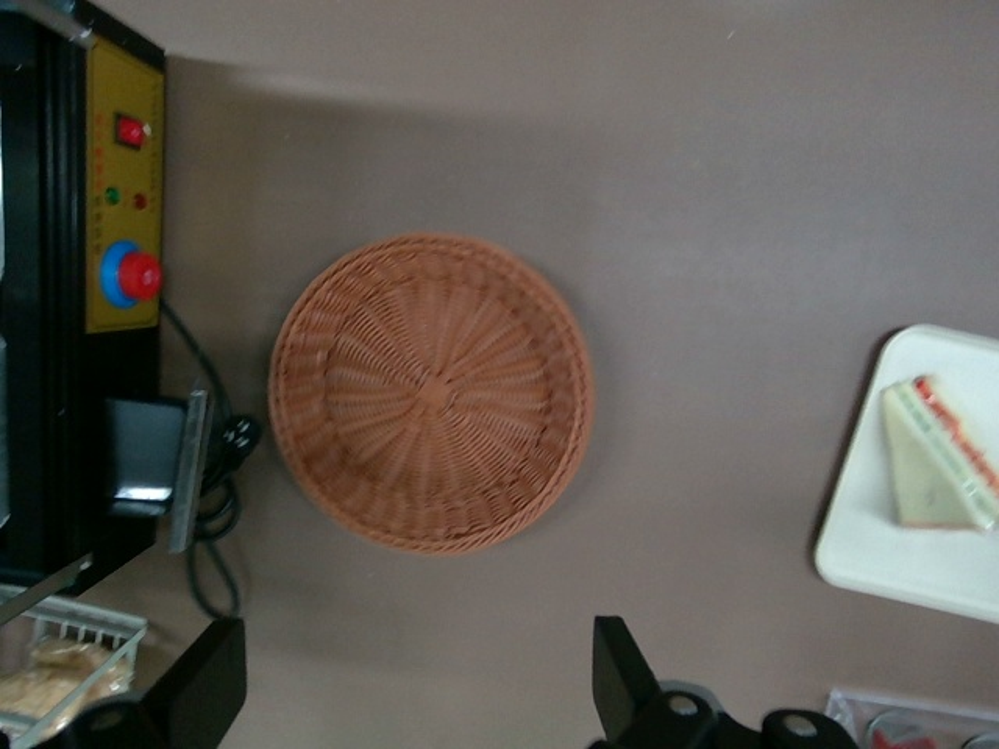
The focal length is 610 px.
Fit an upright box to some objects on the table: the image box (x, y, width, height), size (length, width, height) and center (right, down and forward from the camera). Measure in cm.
1. round wicker basket: [268, 234, 325, 320], [28.2, 28.0, 5.4], [-6.2, 1.9, 56.7] cm

